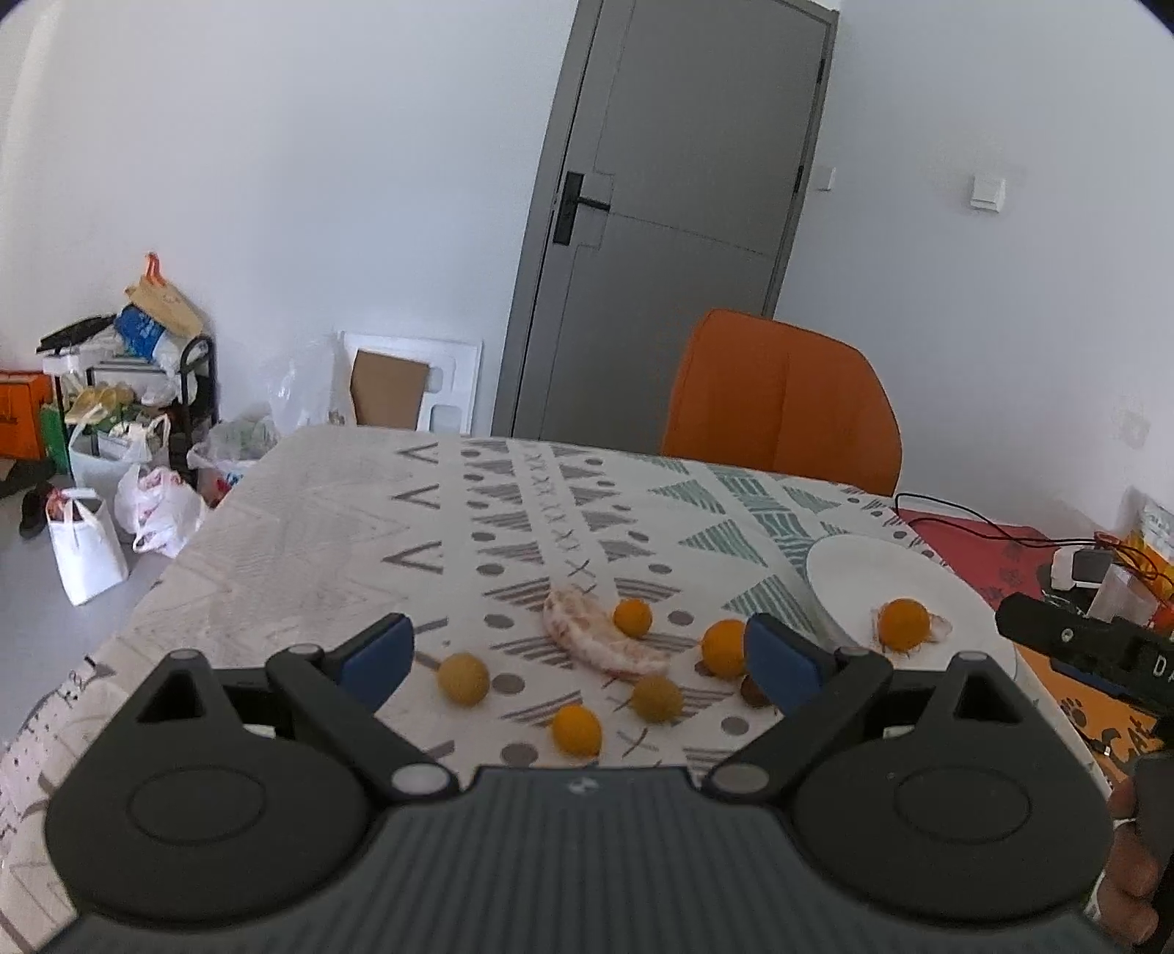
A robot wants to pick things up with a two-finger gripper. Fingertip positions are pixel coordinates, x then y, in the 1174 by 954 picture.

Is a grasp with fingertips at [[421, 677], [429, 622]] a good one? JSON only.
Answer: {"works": false, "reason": "misses"}

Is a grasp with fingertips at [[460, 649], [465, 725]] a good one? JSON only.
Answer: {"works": true}

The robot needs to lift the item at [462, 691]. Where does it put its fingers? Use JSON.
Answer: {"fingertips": [[414, 684], [511, 685]]}

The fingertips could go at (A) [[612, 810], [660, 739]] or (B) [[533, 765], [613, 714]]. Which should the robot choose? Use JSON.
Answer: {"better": "B", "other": "misses"}

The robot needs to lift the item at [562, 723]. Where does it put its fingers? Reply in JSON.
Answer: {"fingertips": [[544, 757], [602, 720]]}

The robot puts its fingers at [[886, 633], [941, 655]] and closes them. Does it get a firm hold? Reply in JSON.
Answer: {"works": false, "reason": "finger_hits_object"}

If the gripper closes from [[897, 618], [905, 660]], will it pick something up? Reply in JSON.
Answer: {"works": true}

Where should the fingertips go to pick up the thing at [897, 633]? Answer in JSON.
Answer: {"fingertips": [[853, 616], [942, 654]]}

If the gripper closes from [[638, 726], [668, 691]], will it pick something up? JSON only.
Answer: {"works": true}

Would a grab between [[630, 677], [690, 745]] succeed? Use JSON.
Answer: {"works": false, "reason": "blocked"}

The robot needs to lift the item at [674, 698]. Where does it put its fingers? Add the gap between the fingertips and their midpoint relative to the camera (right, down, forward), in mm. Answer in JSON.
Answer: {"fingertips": [[612, 699], [693, 715]], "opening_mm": 47, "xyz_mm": [38, 117, 279]}

